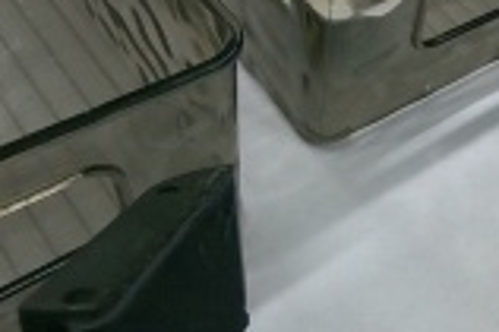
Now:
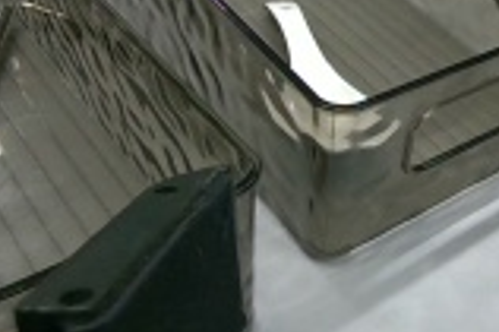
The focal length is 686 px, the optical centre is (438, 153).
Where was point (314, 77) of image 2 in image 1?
out of view
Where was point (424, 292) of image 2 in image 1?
[432, 183]
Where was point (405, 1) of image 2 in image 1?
out of view
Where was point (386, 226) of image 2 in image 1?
[391, 107]
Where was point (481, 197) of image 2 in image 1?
[497, 78]
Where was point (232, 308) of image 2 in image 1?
on the gripper
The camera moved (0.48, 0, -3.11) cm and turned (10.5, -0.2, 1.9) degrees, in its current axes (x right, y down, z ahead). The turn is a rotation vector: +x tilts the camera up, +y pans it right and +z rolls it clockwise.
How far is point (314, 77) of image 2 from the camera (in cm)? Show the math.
Same point in image 1: out of view, so can't triangulate
Depth by eye: about 30.9 cm
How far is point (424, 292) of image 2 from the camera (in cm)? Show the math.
Same point in image 1: (432, 183)
Lens distortion: small
Corrected for the turn = (432, 183) rotated by (-10.5, 0.2, -1.9) degrees = (437, 312)
Shift in y = 312 - 292 = 20 px
Pixels from centre = 312 - 153 = 159 px
Depth = (focal length * move down - pixels from centre * move ahead) / shift = (686 * 0 - 159 * (-3.11)) / 20 = (0 - (-494.49)) / 20 = 494.49 / 20 = 24.7 cm
